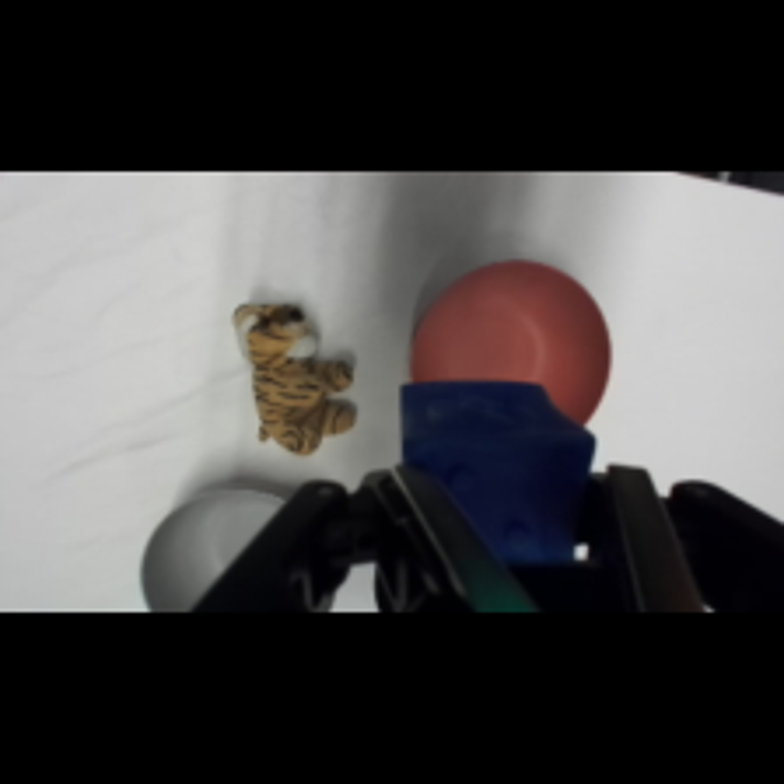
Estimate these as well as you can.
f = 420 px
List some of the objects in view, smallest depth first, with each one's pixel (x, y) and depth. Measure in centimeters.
1. tiger plush toy: [292, 390]; 35.0 cm
2. red bowl: [505, 320]; 41.2 cm
3. gray bowl: [197, 540]; 42.7 cm

